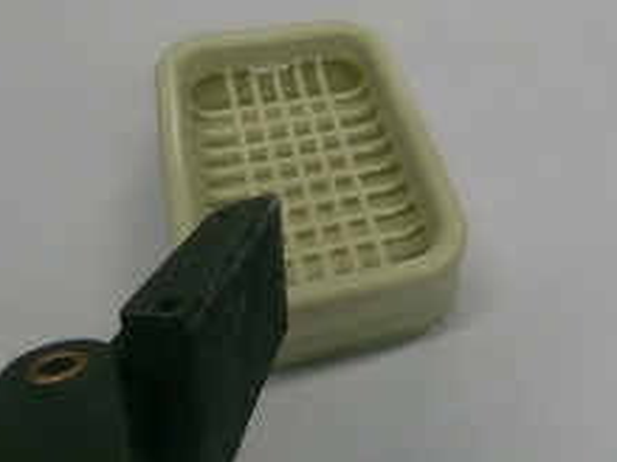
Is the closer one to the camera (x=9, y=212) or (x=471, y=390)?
(x=471, y=390)

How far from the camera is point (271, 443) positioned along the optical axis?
0.180 metres

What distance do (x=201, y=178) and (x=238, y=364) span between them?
0.135 meters

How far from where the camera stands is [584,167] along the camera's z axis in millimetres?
233

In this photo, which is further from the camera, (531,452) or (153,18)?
(153,18)

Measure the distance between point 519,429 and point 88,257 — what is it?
15.0 cm

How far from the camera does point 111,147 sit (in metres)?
0.249

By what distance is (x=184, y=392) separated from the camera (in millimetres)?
73

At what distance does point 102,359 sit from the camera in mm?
72

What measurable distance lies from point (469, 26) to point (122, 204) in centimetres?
17.9

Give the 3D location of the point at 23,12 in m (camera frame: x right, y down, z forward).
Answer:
(-0.129, -0.101, 0.301)

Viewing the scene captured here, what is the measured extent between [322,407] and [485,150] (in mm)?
121

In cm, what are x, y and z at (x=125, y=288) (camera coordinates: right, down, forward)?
(-5.8, 1.8, 21.2)

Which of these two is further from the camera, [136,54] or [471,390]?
[136,54]

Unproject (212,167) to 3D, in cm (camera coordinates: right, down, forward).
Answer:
(-3.2, -2.2, 21.9)

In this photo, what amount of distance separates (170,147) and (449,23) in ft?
0.525

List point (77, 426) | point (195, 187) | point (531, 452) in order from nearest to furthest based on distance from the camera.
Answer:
point (77, 426), point (531, 452), point (195, 187)

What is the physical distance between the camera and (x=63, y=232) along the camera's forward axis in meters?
0.227

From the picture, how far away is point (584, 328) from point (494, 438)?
0.163 feet

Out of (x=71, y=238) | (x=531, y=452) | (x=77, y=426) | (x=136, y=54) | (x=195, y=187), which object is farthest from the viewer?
(x=136, y=54)

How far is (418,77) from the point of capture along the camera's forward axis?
267 mm

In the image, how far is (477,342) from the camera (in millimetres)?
193

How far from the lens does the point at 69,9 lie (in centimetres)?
30.2
